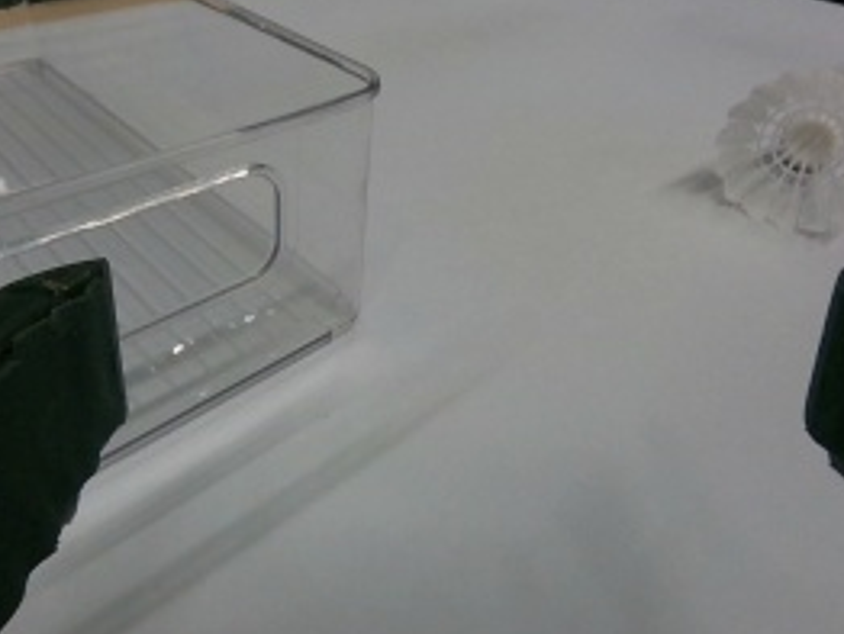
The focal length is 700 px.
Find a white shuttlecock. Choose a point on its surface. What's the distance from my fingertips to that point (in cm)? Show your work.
Where the fingertips would meet: at (459, 310), depth ≈ 11.4 cm
White shuttlecock: at (813, 133), depth ≈ 27.4 cm
Ahead = object depth − fingertip depth = 27.4 − 11.4 = 16.0 cm
Right of the fingertips ≈ 15.4 cm
Down from the fingertips ≈ -5.9 cm
Total distance = √(ahead² + right² + down²) = √(16.0² + 15.4² + (-5.9)²) = 23.0 cm
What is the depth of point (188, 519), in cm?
15.8
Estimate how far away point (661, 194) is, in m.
0.296
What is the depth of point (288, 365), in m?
0.198
